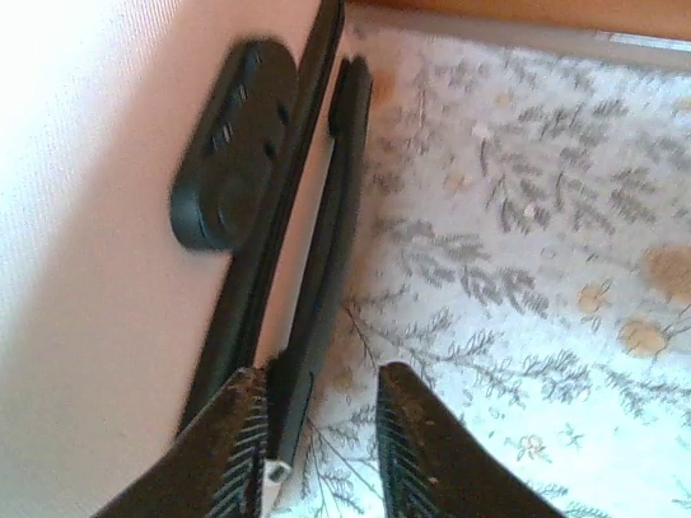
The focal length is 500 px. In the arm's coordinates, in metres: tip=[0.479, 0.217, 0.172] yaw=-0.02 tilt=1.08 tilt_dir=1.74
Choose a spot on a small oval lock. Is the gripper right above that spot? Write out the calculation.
Small oval lock: pixel (230, 147)
Where the gripper would land: (442, 476)
Error right in the picture ≈ -0.032 m
Error up in the picture ≈ 0.079 m
Picture right, in the arm's axes = (cos(yaw), sin(yaw)) = (cos(-0.02), sin(-0.02)) = (1.000, -0.020)
Picture up, in the arm's axes = (-sin(yaw), cos(yaw)) = (0.020, 1.000)
Move = error right * picture right + error up * picture up = -0.032 * (1.000, -0.020) + 0.079 * (0.020, 1.000) = (-0.030, 0.080) m
Target = tip + move = (0.479, 0.217) + (-0.030, 0.080) = (0.449, 0.297) m
Length of the move = sqrt((-0.030)^2 + 0.080^2) = 0.085 m
Lined up (within 0.02 m)? 0.085 >= 0.02, so no
